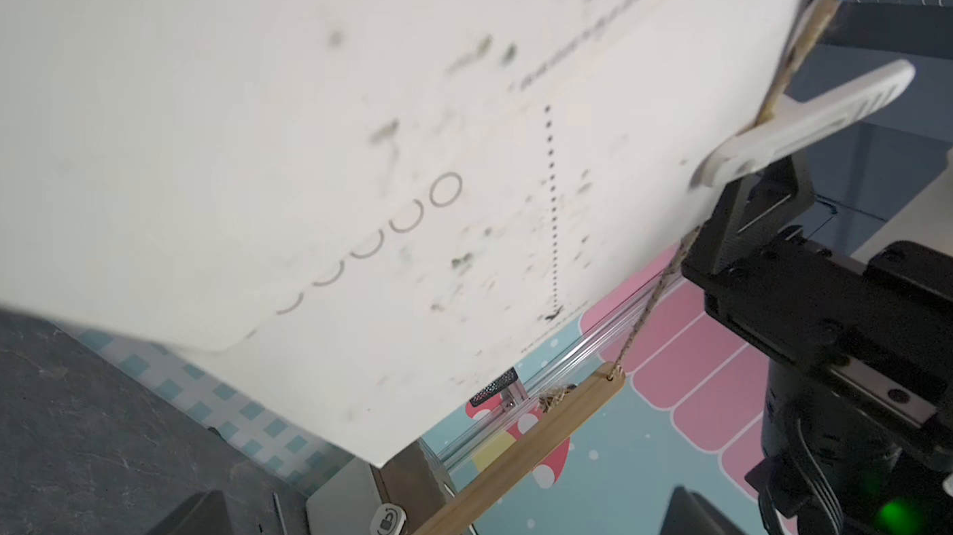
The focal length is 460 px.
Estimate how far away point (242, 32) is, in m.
0.04
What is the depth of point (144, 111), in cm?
4.2
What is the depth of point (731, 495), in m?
0.78
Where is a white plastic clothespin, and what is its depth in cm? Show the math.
Location: (803, 123)
Opposite edges: (703, 167), (911, 64)
Apparent span = sqrt((911 - 703)**2 + (167 - 64)**2) = 232 px
True span ~ 6.2 cm
Depth = focal length * true span / apparent span = 460 * 6.2 / 232 = 12.3 cm
